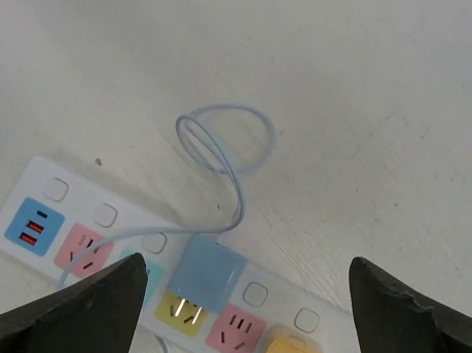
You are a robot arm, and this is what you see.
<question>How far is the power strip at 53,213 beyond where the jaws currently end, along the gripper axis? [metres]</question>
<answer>approx. 0.108m</answer>
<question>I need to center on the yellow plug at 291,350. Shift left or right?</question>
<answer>right</answer>
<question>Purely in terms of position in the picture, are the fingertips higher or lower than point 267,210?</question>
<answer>lower</answer>
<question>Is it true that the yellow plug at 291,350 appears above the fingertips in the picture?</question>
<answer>no</answer>
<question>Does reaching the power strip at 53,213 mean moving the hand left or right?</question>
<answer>left</answer>
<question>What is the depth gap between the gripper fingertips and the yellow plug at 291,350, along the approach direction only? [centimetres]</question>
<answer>approx. 1.3cm</answer>
